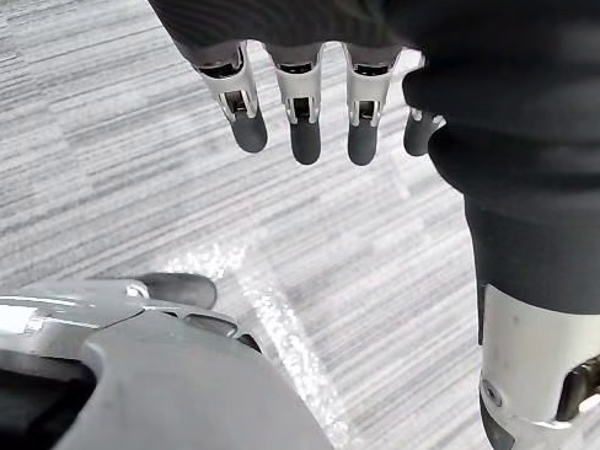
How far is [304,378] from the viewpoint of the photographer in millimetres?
576

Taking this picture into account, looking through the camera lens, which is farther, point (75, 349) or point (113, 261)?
point (113, 261)

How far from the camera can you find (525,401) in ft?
0.262

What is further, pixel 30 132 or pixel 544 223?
pixel 30 132

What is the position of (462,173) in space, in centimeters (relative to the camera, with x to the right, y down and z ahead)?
(3.0, -0.9, 6.6)

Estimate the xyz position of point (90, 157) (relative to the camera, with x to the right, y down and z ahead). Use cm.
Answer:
(-27.8, -8.8, 54.8)

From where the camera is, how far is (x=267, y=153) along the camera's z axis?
1.946 feet

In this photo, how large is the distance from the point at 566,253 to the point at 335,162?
565mm

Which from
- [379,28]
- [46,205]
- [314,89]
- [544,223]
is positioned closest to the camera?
[544,223]

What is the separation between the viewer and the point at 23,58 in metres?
0.546

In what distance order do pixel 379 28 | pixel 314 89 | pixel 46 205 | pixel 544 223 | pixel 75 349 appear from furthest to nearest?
pixel 46 205 > pixel 75 349 > pixel 314 89 > pixel 379 28 > pixel 544 223

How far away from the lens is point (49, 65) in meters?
0.550

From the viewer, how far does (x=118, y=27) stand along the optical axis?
0.569 metres

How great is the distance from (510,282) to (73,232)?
576mm

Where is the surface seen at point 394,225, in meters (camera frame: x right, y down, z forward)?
(0.162, 0.001, 0.627)

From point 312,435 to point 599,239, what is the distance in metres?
0.186

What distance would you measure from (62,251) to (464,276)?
62.0cm

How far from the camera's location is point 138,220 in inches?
21.68

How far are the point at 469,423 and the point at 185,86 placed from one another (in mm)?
722

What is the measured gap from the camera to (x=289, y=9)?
82mm

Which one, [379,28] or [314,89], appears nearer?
[379,28]

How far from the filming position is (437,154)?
0.072 meters
